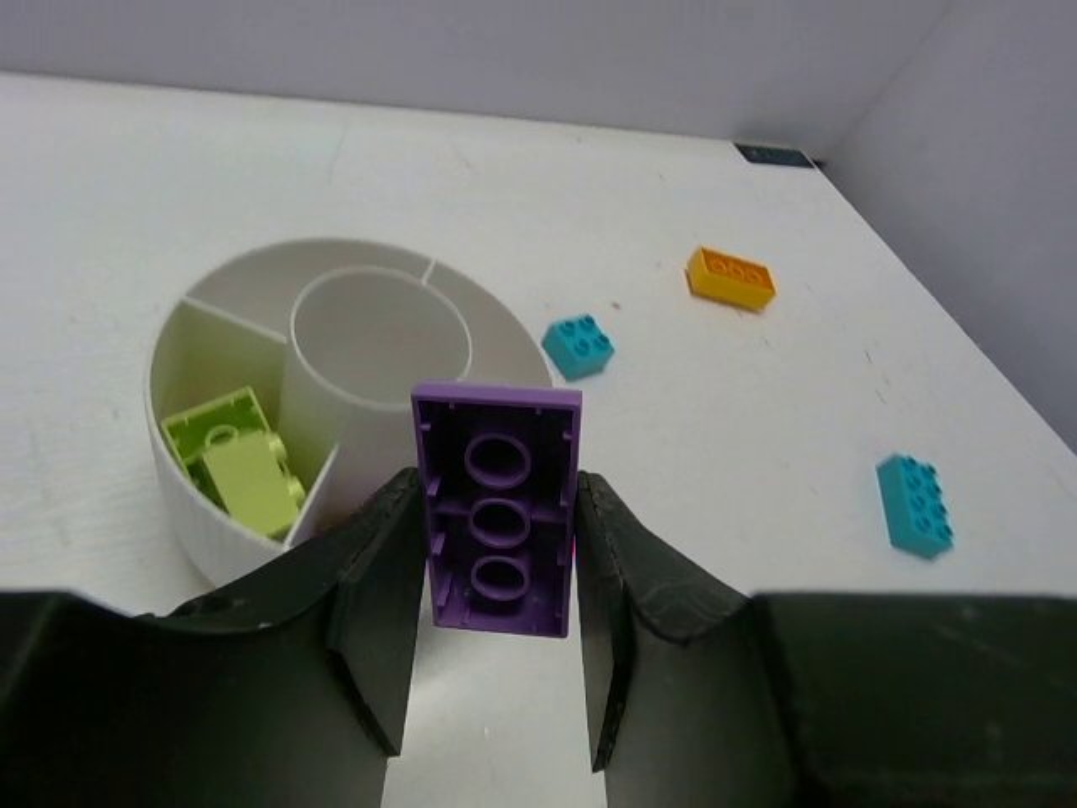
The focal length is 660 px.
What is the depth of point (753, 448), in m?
0.431
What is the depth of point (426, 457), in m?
0.132
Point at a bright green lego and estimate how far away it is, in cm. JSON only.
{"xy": [248, 475], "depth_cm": 20.6}
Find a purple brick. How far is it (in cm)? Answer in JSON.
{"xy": [498, 446], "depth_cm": 13.6}
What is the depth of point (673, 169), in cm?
61.4
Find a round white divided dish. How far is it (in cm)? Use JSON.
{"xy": [330, 327], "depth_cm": 23.7}
